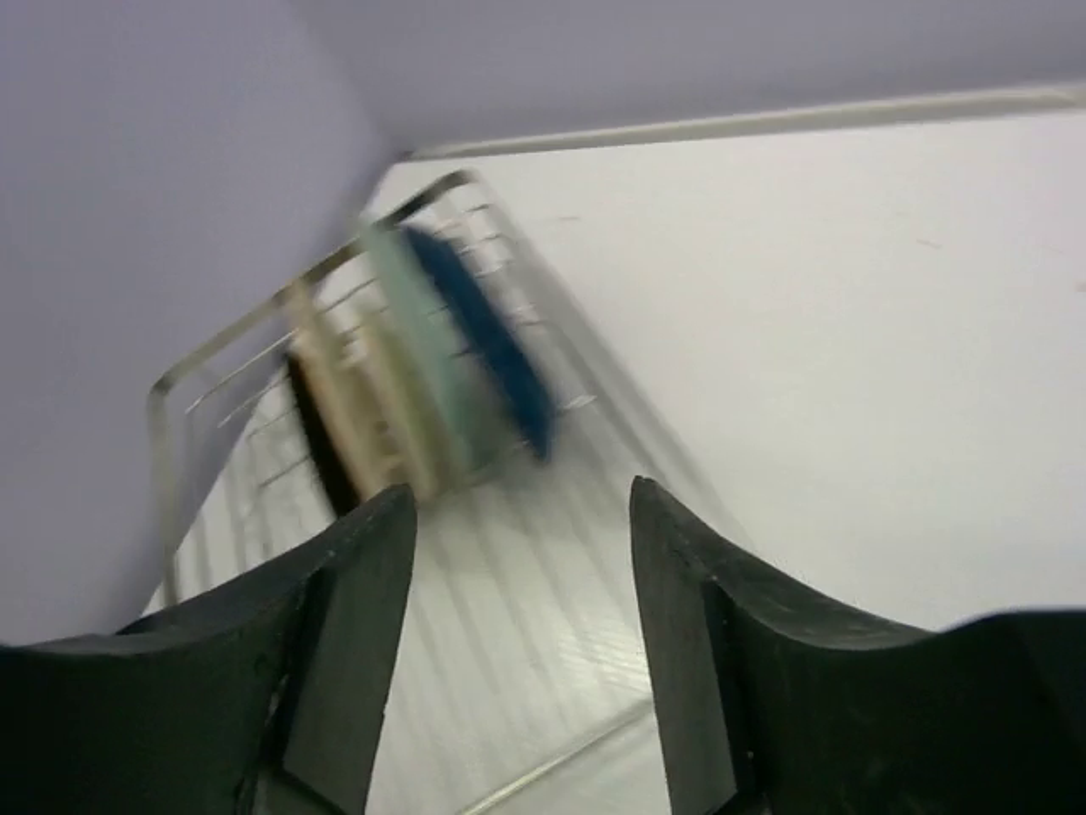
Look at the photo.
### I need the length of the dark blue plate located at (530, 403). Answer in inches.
5.9 inches

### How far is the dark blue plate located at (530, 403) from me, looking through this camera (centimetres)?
39.0 centimetres

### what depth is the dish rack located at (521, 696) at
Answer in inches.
15.4 inches

